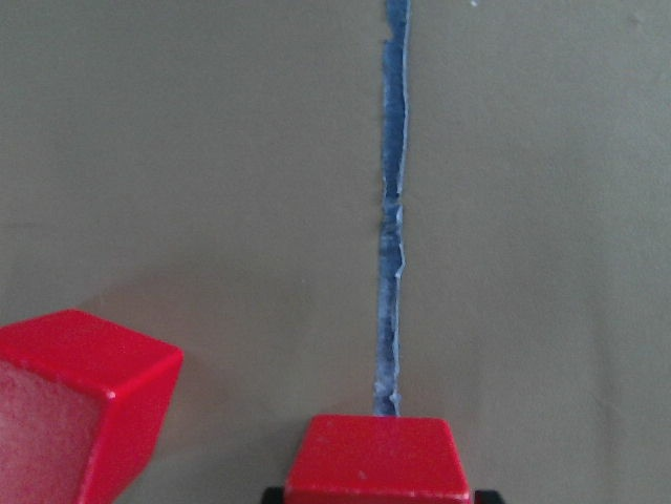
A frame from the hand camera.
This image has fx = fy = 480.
- I want to know how far the point at (20, 156) is from the camera.
(A) 29.7 cm
(B) 18.7 cm
- B
- what is distance of the point at (207, 314) to the camera
(A) 18.3 cm
(B) 10.5 cm
- A
- What distance is the point at (510, 481) from the camera at?
(A) 17.6 cm
(B) 8.9 cm
(C) 34.7 cm
(D) 4.5 cm
- A
- What's the camera depth reading for the point at (653, 466)?
(A) 17.1 cm
(B) 35.3 cm
(C) 72.9 cm
(D) 8.3 cm
- A
- In three-dimensional space, how far apart are the point at (207, 314) and the point at (189, 92)?
(A) 8.3 cm
(B) 16.2 cm
- A
- Please report the distance between the lens and the point at (145, 462).
(A) 17.9 cm
(B) 35.3 cm
- A
